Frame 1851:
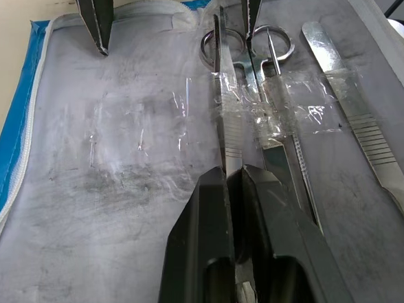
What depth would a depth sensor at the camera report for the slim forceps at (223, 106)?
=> 115 mm
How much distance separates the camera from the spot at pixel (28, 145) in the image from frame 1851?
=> 119 mm
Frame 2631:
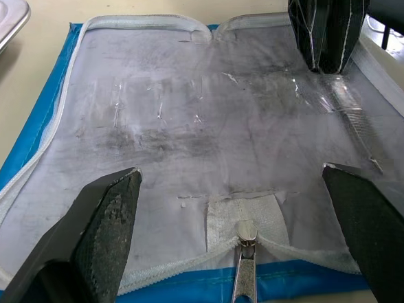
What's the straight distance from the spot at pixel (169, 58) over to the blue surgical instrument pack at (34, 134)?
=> 82 mm
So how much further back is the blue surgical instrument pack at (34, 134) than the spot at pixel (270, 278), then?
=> 37 mm
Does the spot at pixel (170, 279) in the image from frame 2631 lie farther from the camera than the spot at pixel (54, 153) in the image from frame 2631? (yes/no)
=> no
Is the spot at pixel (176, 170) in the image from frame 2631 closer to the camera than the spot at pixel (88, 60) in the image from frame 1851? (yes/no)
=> yes
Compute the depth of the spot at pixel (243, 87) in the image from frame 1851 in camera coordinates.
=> 120 mm
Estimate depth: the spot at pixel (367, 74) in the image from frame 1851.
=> 120 mm
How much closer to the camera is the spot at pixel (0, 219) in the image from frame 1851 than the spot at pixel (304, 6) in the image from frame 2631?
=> 31 mm
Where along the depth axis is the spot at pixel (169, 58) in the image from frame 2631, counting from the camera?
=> 159 mm
